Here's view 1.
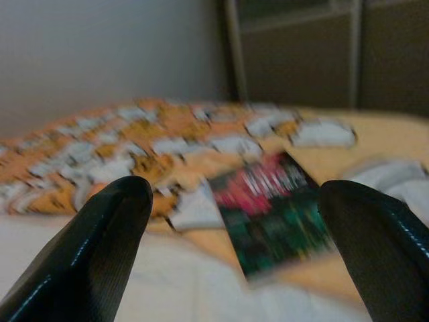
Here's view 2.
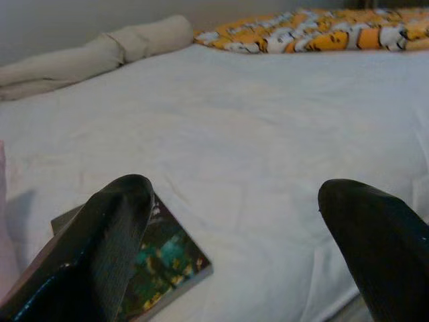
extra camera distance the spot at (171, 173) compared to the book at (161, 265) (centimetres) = 14.6
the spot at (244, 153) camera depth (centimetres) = 45.0
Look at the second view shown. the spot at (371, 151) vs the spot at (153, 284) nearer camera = spot at (153, 284)
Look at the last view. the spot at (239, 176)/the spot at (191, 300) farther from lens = spot at (239, 176)
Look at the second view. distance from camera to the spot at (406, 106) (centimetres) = 50.6
